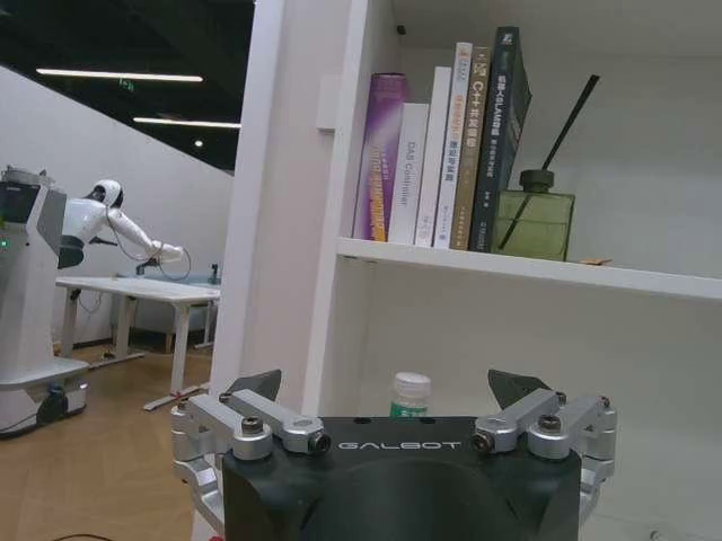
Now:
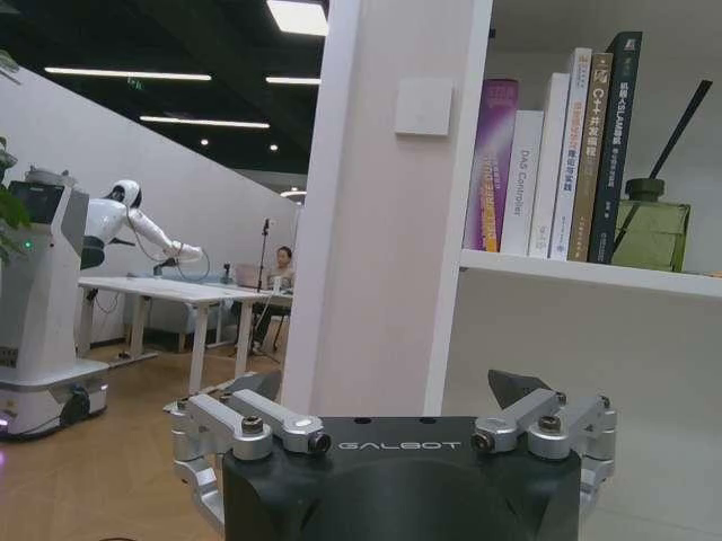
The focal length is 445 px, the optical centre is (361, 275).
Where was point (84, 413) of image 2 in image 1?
[61, 411]
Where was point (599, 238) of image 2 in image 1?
[479, 227]
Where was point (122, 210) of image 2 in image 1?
[102, 209]
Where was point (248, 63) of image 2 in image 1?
[238, 64]
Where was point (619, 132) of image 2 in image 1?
[498, 124]
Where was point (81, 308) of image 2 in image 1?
[64, 308]
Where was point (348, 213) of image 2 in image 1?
[272, 207]
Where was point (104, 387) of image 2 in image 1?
[83, 386]
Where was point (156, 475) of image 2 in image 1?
[129, 472]
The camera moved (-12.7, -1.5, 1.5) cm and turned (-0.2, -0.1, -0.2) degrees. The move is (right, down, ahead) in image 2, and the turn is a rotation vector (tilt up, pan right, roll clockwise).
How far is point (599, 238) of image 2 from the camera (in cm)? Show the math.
Same point in image 1: (479, 227)
Lens distortion: small
With the camera's turn undone = (479, 227) rotated by (0.2, 0.1, 0.2) degrees = (480, 226)
Shift in x = 480 - 599 = -119 px
Pixels from centre = 480 - 361 = 119 px
Depth = (focal length * move right - pixels from centre * move ahead) / shift = (445 * (-12.7) - 119 * 1.5) / (-119) = (-5651.5 - 178.5) / (-119) = -5830 / (-119) = 49.0 cm
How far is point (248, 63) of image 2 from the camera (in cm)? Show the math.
Same point in image 1: (238, 64)
Lens distortion: small
With the camera's turn undone = (238, 64) rotated by (0.2, 0.1, 0.2) degrees = (239, 62)
Shift in x = 239 - 248 = -9 px, too small to triangulate
Estimated depth: about 589.2 cm
